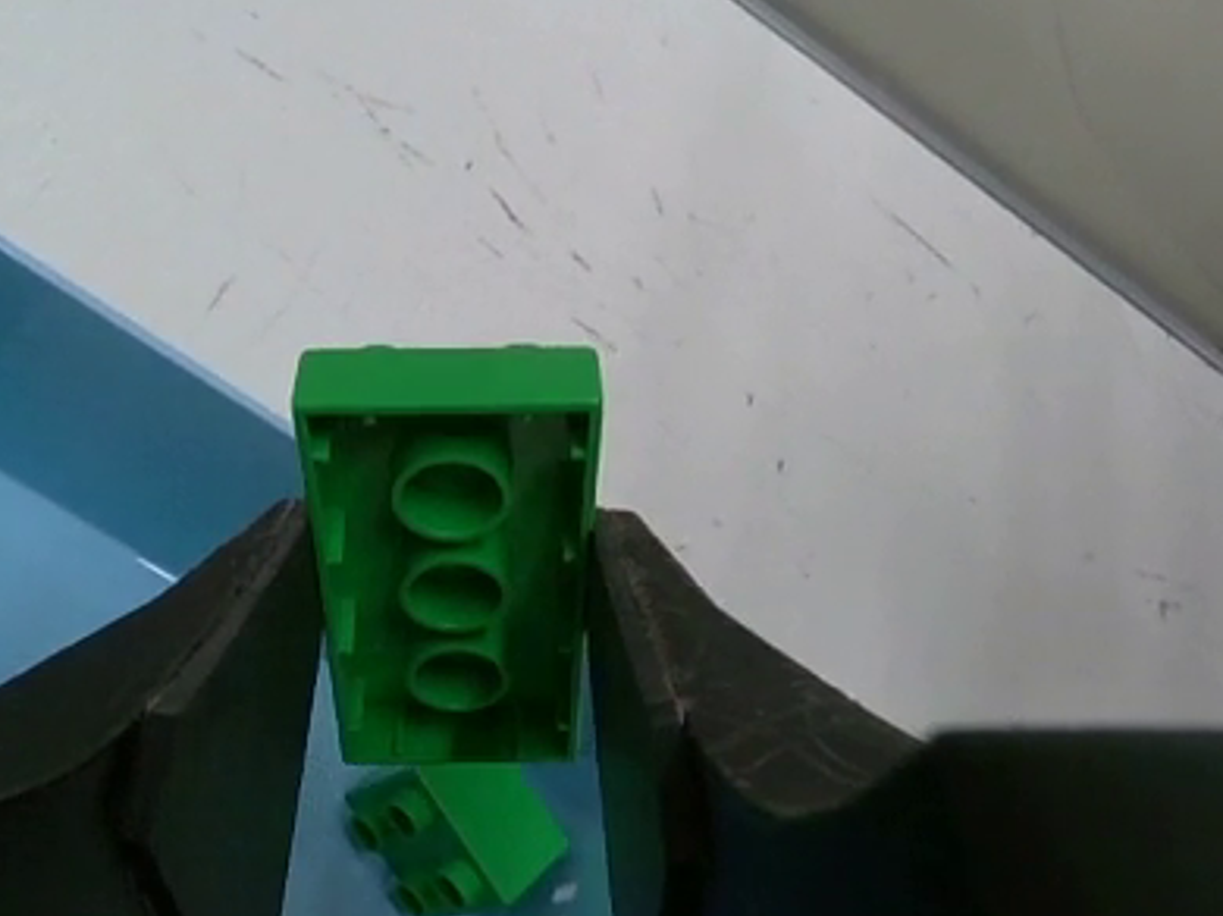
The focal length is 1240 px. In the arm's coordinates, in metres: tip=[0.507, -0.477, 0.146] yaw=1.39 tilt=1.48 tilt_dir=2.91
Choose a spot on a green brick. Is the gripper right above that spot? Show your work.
Green brick: pixel (450, 544)
Where the gripper would land: (452, 536)
Error right in the picture ≈ -0.005 m
Error up in the picture ≈ -0.006 m
Picture right, in the arm's axes = (cos(yaw), sin(yaw)) = (cos(1.39), sin(1.39)) = (0.180, 0.984)
Picture up, in the arm's axes = (-sin(yaw), cos(yaw)) = (-0.984, 0.180)
Move = error right × picture right + error up × picture up = -0.005 × (0.180, 0.984) + (-0.006) × (-0.984, 0.180) = (0.005, -0.006) m
Target = tip + move = (0.507, -0.477) + (0.005, -0.006) = (0.512, -0.483) m
Distance to move = √(0.005² + (-0.006)²) = 0.008 m
Lined up (within 0.02 m)? 0.008 < 0.02, so yes
